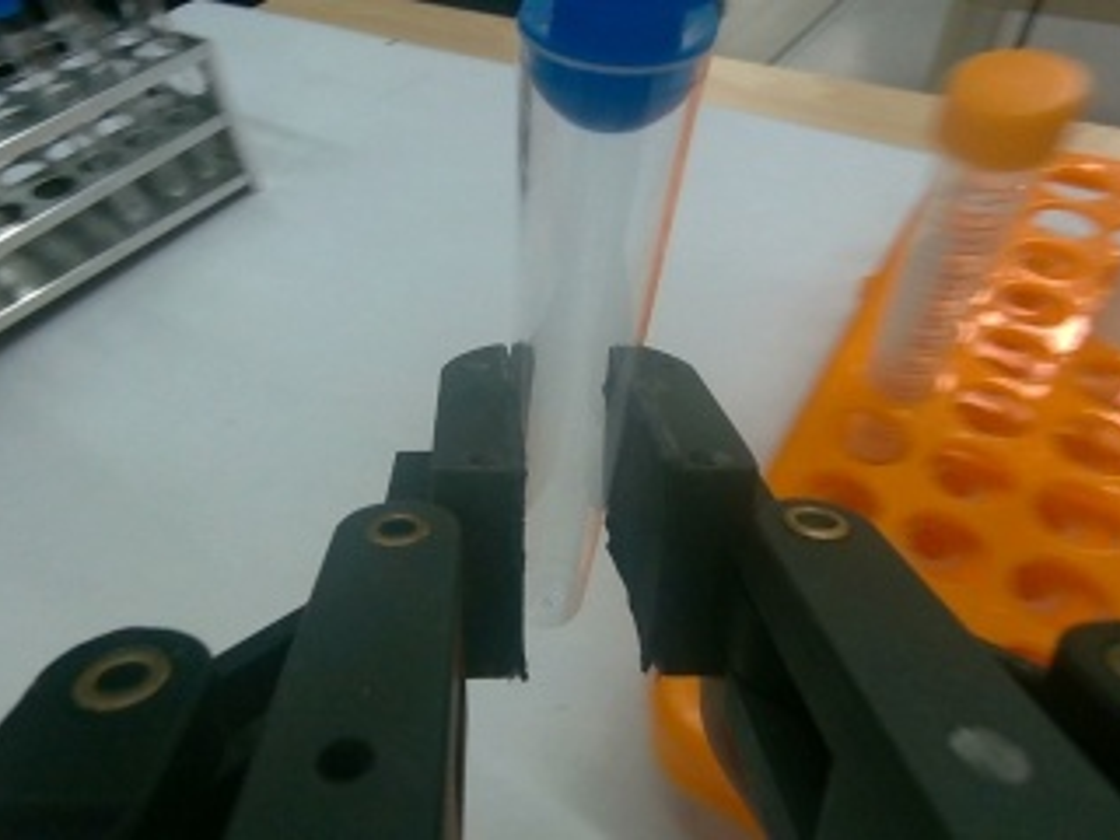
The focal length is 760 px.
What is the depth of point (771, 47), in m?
1.988
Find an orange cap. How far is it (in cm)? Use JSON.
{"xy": [1016, 89], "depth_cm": 12.6}
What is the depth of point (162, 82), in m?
0.342
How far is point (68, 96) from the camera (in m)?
0.303
